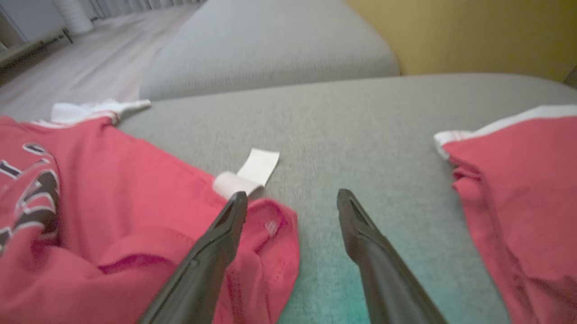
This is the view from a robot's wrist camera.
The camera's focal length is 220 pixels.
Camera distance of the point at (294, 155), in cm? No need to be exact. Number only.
19
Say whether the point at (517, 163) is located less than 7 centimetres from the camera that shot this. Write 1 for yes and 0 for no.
0
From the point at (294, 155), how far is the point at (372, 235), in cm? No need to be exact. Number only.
12
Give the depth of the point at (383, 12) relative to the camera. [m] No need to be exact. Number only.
0.53
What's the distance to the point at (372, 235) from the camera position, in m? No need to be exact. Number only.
0.08
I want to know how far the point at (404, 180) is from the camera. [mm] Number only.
162
